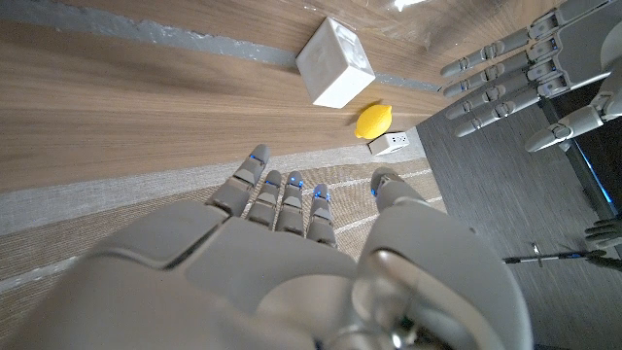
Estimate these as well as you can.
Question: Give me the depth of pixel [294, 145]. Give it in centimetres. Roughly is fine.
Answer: 49

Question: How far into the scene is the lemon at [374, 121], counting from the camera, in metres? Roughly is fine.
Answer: 0.43

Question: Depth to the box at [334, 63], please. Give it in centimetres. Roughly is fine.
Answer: 21

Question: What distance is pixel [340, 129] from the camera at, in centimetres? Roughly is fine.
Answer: 52

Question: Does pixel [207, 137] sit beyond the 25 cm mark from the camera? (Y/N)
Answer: Y.

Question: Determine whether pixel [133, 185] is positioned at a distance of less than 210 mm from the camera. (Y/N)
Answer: N.

